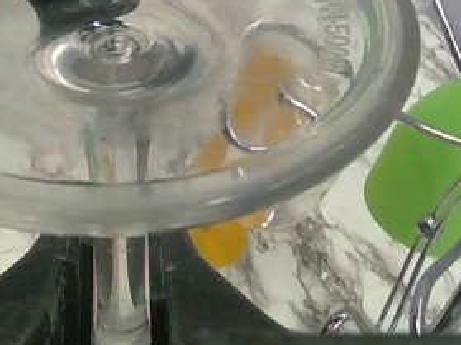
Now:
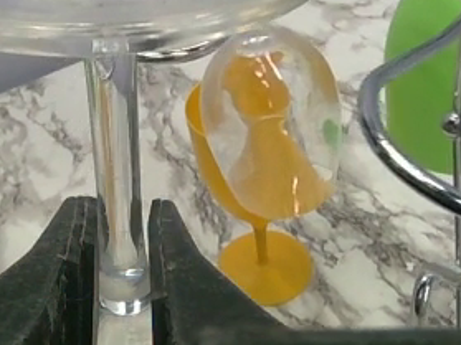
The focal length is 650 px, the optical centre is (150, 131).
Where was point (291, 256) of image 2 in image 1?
[231, 231]
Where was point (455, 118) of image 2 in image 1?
[430, 222]
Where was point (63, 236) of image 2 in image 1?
on the gripper
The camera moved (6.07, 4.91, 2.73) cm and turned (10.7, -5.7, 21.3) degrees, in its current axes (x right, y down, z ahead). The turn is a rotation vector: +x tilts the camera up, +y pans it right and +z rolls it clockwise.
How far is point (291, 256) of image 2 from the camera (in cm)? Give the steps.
In image 1: (231, 231)
Lens distortion: small
Without the rotation = (231, 231) rotated by (-10.7, 5.7, -21.3) degrees = (358, 309)
Shift in x = 358 − 291 = 67 px
Pixels from centre = 358 − 150 = 208 px
Depth = (focal length × move right − pixels from centre × move ahead) / shift = (650 × 6.07 − 208 × 2.73) / 67 = (3945.5 − 567.84) / 67 = 3377.66 / 67 = 50.4 cm
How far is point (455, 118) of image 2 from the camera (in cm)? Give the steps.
In image 1: (430, 222)
Lens distortion: small
Without the rotation = (430, 222) rotated by (-10.7, 5.7, -21.3) degrees = (558, 224)
Shift in y = 224 − 118 = 106 px
Pixels from centre = 224 − 131 = 93 px
Depth = (focal length × move down − pixels from centre × move ahead) / shift = (650 × 4.91 − 93 × 2.73) / 106 = (3191.5 − 253.89) / 106 = 2937.61 / 106 = 27.7 cm
